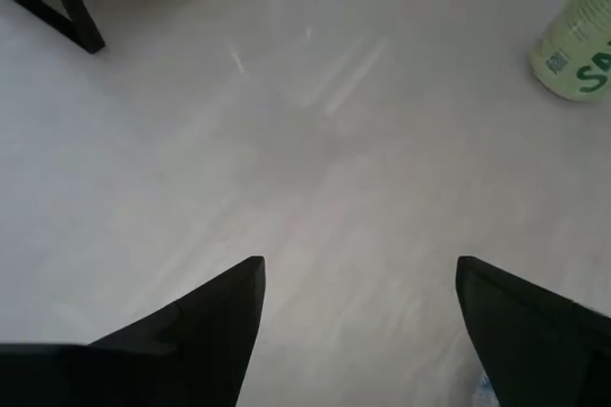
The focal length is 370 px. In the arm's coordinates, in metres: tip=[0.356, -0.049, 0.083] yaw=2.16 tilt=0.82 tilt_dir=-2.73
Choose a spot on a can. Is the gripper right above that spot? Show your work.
Can: at (607, 34)
Where the gripper would land: (313, 317)
Gap right in the picture ≈ 0.169 m
Gap up in the picture ≈ 0.160 m
Picture right, in the arm's axes = (cos(yaw), sin(yaw)) = (cos(2.16), sin(2.16)) = (-0.556, 0.831)
Picture up, in the arm's axes = (-sin(yaw), cos(yaw)) = (-0.831, -0.556)
Move = gap right × picture right + gap up × picture up = 0.169 × (-0.556, 0.831) + 0.160 × (-0.831, -0.556) = (-0.227, 0.051) m
Goal = tip + move = (0.356, -0.049) + (-0.227, 0.051) = (0.129, 0.002) m
Distance to move = √((-0.227)² + 0.051²) = 0.233 m
Lined up (within 0.02 m)? 0.233 ≥ 0.02, so no
